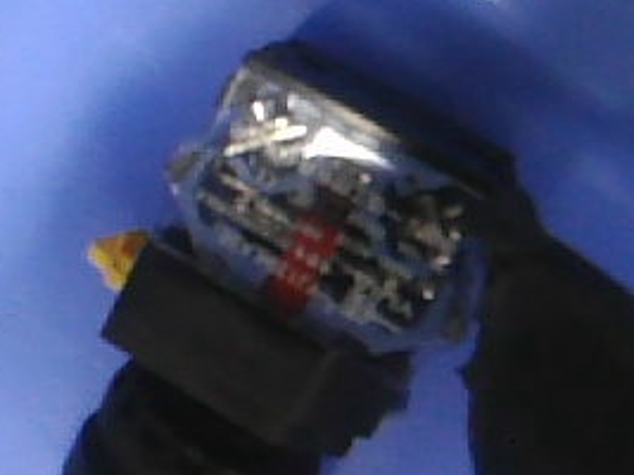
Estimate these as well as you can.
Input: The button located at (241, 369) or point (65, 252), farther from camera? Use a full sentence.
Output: For the button located at (241, 369) versus point (65, 252), the deeper object is point (65, 252).
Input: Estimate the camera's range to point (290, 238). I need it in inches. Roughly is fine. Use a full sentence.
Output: The range from the camera to point (290, 238) is 5 in.
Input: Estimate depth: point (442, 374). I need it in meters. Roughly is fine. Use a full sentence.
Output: In this image, the depth of point (442, 374) is roughly 0.16 m.
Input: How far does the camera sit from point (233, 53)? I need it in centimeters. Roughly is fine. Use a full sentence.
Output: From the lens, point (233, 53) is about 15 cm away.
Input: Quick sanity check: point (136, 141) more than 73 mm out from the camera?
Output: Yes
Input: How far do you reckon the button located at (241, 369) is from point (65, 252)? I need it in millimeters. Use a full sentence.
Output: In the real scene, the button located at (241, 369) and point (65, 252) are separated by 44 mm, point to point.
